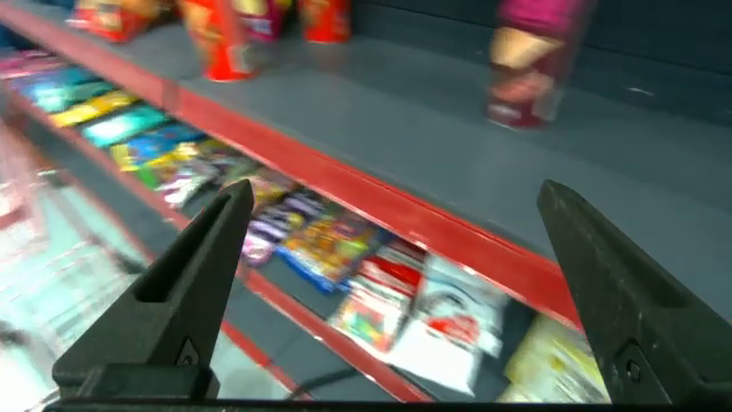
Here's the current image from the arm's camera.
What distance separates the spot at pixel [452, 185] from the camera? 0.335m from the camera.
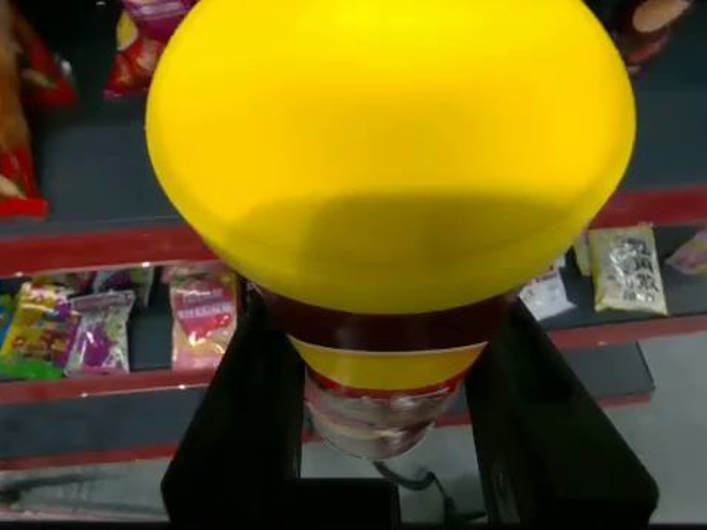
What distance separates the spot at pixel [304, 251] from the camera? 0.052m from the camera.
